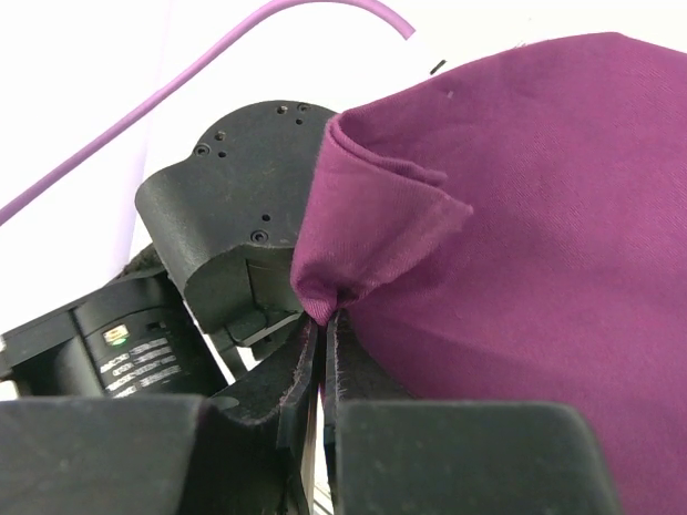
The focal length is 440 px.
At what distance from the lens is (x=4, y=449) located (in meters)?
0.031

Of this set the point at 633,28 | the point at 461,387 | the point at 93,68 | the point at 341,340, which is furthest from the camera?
the point at 93,68

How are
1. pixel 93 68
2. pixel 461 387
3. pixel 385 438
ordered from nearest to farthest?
pixel 385 438 → pixel 461 387 → pixel 93 68

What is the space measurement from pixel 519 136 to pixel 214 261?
0.407ft

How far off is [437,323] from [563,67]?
0.115 meters

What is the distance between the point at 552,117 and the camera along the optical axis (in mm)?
170

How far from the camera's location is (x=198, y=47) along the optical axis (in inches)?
19.21

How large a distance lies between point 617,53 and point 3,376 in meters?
0.261

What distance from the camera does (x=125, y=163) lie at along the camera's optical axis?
1.842 feet

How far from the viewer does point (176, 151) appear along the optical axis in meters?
0.523

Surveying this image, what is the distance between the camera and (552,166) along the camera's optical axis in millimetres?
165

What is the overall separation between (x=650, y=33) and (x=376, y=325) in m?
0.240

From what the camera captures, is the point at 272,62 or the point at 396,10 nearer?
the point at 396,10

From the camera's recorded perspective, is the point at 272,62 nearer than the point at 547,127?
No

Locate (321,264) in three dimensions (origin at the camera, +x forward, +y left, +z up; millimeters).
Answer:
(124, 6, -2)

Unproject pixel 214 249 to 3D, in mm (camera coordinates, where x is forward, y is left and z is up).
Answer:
(112, 33, 2)

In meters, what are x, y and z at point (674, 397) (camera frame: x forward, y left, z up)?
(0.141, -0.107, -0.045)

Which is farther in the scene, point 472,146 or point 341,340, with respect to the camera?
point 472,146

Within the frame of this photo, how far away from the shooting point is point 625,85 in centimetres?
17.3

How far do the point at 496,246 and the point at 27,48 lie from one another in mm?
522

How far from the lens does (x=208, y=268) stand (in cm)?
11.5

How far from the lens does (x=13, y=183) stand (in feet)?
1.576
